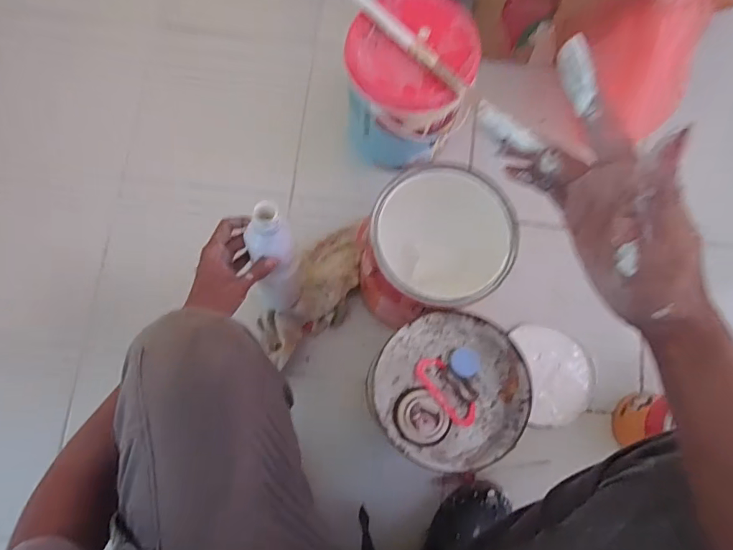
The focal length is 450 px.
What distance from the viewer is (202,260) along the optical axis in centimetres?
54.9

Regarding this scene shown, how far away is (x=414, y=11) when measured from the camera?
0.66 metres

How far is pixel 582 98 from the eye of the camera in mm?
277

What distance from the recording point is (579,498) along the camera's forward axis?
1.396 feet

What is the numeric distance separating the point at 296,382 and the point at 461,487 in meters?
0.30

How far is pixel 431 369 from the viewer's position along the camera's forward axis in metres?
0.50

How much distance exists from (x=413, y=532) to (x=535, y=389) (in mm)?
295

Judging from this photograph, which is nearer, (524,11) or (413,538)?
(413,538)

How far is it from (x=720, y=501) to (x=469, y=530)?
1.258ft

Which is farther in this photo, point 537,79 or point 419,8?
point 537,79

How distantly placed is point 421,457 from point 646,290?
0.30 meters

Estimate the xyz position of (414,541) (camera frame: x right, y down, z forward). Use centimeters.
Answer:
(7.1, 40.6, 66.2)

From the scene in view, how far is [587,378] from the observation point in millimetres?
717

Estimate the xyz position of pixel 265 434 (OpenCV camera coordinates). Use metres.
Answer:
(-0.084, 0.131, 0.359)

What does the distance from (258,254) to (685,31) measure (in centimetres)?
66.5

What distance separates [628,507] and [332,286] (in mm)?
470

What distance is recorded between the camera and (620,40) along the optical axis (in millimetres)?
704

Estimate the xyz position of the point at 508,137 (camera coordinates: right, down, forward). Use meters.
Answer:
(0.095, -0.091, 0.316)

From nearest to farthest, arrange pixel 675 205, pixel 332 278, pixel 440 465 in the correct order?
pixel 675 205 < pixel 440 465 < pixel 332 278

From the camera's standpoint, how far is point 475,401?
1.624ft

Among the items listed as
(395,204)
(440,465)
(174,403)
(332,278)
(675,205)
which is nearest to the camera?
(675,205)

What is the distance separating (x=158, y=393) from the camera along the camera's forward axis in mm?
322

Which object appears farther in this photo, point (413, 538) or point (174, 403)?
point (413, 538)
